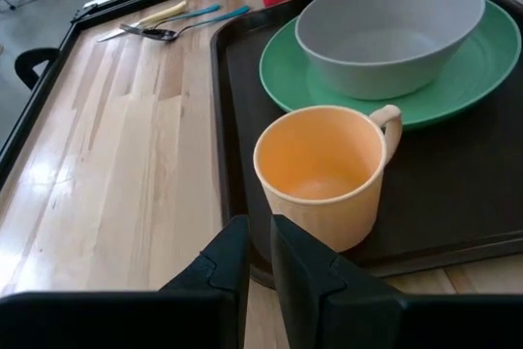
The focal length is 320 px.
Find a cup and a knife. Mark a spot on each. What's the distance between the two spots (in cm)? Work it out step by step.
Cup: at (323, 150), depth ≈ 25.9 cm
Knife: at (149, 18), depth ≈ 66.2 cm
Offset in the image plane ≈ 40.4 cm
Depth offset = 66.2 − 25.9 = 40.3 cm
Distance = √(offset in the image plane² + depth offset²) = √(40.4² + 40.3²) = 57.1 cm
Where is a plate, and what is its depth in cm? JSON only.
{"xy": [480, 64], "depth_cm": 31.3}
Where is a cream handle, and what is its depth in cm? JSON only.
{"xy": [385, 115], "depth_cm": 23.1}
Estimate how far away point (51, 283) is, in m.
0.322
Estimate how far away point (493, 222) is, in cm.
23.7
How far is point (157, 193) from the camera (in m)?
0.357
